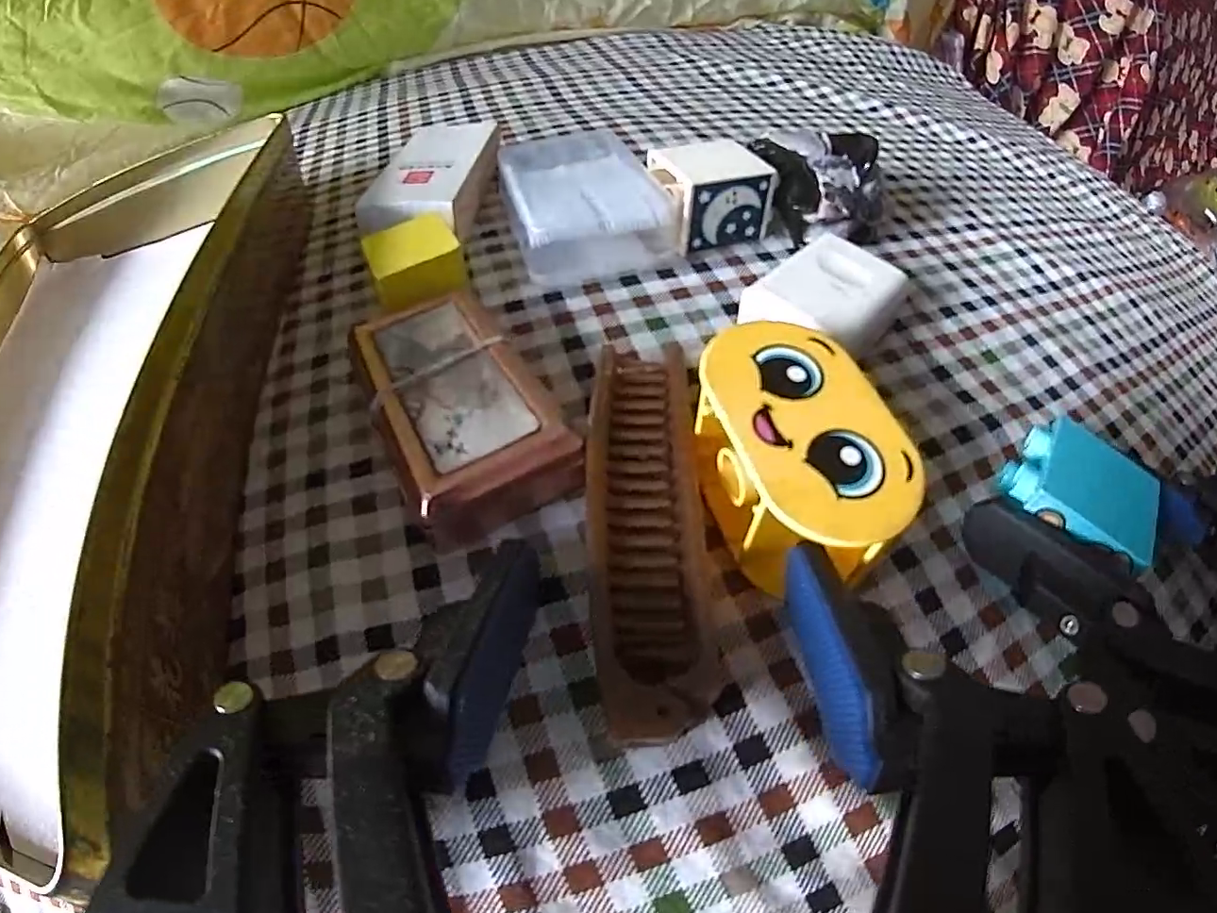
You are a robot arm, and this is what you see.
Seen from the camera, is the motion left or right when the hand shifts sideways from where the blue toy brick near (1074, 475) is to where the yellow toy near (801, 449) is?
Answer: left
Which side of the frame should the arm head for if it wants to touch the yellow toy: left or right?
Answer: right
If I nudge the brown comb away from the blue toy brick near (1074, 475), which way does it travel in the photo, left or right?
Answer: left
